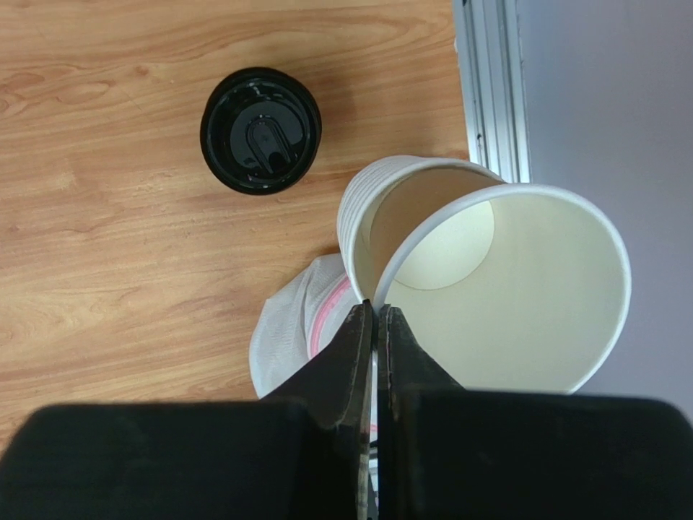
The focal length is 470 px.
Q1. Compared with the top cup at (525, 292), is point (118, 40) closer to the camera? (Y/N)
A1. N

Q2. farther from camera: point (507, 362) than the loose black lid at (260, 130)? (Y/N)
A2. N

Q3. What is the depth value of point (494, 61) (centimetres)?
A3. about 39.1 cm

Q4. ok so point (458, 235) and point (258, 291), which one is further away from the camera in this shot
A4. point (258, 291)

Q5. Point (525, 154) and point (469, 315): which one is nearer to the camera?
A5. point (469, 315)

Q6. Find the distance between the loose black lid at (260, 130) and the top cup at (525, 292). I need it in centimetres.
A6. about 25.5 cm

